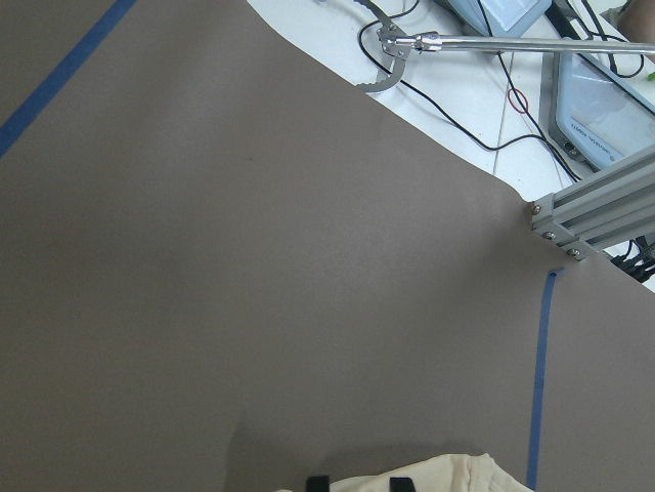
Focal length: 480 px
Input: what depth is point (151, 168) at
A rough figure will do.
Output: 29cm
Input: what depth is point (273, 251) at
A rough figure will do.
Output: 31cm
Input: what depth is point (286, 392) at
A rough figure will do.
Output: 28cm
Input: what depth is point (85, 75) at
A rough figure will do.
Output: 29cm
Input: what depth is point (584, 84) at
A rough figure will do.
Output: 76cm
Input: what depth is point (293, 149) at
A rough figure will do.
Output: 34cm
